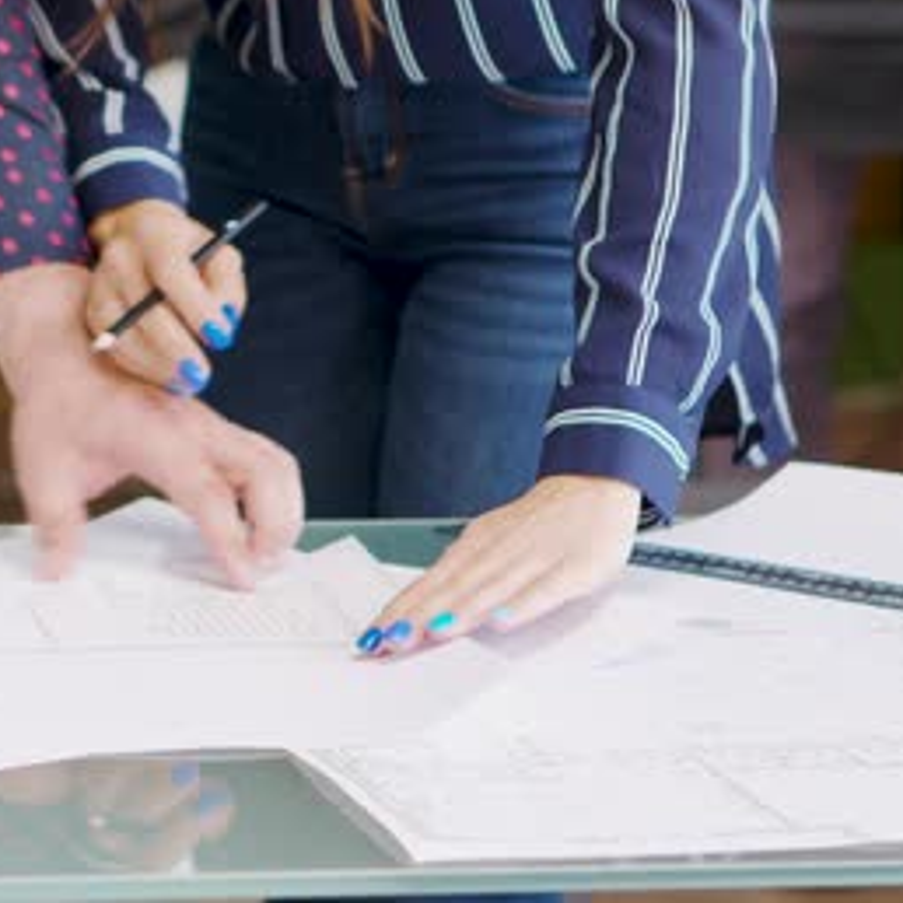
Query: Checking: how far is the shirt cuff located at (621, 439) from my camera right now? (in m)
Result: ~2.71 m
Query: Estimate depth: the pen located at (197, 260). (in m)
Result: ~2.87 m
Query: Depth estimate for the shirt sleeve located at (68, 12), please. (in m)
Result: ~3.10 m
Query: How long would the pen located at (197, 260) be if I held it up to a ruler? (in m)
Result: ~0.15 m
